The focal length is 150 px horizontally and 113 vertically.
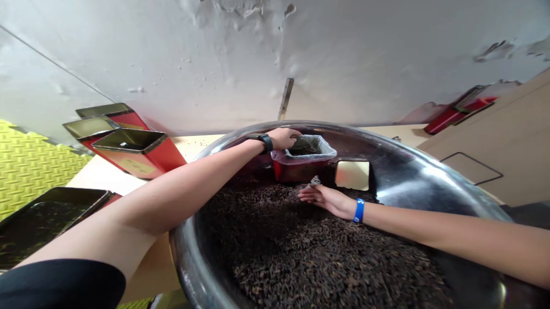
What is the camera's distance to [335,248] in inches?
10.20

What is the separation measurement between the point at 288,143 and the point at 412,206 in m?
0.39

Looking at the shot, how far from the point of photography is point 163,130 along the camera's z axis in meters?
0.60

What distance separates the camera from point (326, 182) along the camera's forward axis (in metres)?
0.49

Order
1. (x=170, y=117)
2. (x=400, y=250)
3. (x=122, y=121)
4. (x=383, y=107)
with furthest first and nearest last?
(x=383, y=107) > (x=170, y=117) > (x=122, y=121) > (x=400, y=250)

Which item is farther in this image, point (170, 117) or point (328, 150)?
point (170, 117)

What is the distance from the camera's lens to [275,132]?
0.34m

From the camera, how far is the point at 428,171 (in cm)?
37.0

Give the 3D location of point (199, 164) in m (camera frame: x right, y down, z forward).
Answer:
(-0.114, 0.020, 0.215)

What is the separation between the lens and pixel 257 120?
0.68 metres

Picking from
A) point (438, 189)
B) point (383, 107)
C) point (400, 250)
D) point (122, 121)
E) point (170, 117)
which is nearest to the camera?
point (400, 250)

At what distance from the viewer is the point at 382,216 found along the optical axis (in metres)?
0.27

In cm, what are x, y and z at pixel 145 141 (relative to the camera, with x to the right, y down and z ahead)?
(-40.3, -5.5, 43.3)

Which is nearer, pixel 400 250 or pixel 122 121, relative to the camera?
pixel 400 250

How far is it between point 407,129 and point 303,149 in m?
0.92

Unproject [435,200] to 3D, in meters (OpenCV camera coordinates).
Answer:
(0.366, 0.138, 0.351)

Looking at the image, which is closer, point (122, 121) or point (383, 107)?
point (122, 121)

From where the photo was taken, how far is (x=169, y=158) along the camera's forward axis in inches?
15.59

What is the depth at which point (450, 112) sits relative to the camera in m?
0.85

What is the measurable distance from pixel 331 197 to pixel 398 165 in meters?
0.25

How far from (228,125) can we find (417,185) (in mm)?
699

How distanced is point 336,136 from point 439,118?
2.766 feet

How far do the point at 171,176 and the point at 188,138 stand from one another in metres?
0.50
